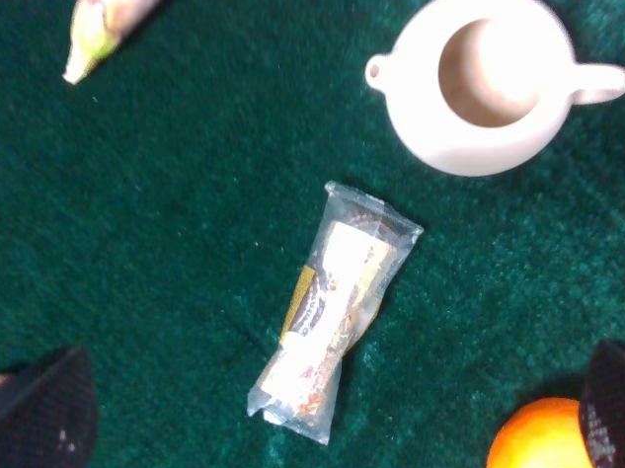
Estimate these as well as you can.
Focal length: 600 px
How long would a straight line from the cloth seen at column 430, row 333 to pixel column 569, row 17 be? ~0.183 m
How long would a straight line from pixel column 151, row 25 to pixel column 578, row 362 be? ~0.298 m
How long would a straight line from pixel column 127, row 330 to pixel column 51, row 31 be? ~0.172 m
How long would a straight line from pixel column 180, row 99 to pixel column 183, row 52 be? ~0.025 m
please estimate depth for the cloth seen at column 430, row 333 ~0.337 m
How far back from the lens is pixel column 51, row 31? ~0.334 m
